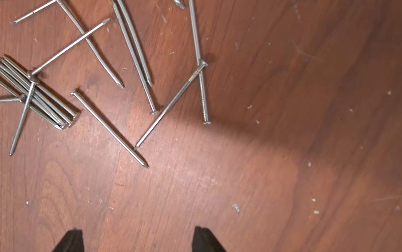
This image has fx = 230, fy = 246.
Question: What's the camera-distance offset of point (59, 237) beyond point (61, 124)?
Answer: Depth difference is 3.2 centimetres.

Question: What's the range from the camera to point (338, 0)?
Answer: Around 13.7 centimetres.

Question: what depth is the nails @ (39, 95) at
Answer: The depth is 14.5 centimetres.

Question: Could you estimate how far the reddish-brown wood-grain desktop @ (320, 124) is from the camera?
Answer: Roughly 15.5 centimetres from the viewpoint.

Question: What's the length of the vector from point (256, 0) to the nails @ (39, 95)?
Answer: approx 15.3 centimetres

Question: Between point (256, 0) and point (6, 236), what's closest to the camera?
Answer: Point (256, 0) is nearer the lens.

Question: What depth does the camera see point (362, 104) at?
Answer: 15.3 centimetres or so.

